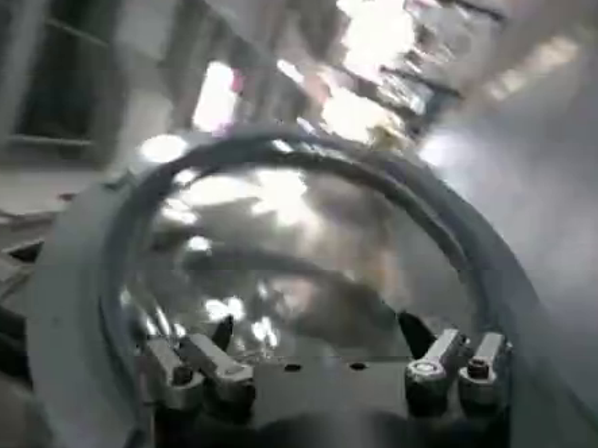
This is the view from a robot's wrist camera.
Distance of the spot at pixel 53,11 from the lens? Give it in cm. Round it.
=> roughly 456 centimetres
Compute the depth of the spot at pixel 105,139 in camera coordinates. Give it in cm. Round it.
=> roughly 529 centimetres
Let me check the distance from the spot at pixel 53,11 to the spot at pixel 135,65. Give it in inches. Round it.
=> roughly 40 inches
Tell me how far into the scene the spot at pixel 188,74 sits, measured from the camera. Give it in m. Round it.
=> roughly 6.51 metres
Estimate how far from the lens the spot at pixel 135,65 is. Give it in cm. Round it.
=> roughly 536 centimetres
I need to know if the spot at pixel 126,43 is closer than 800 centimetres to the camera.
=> yes
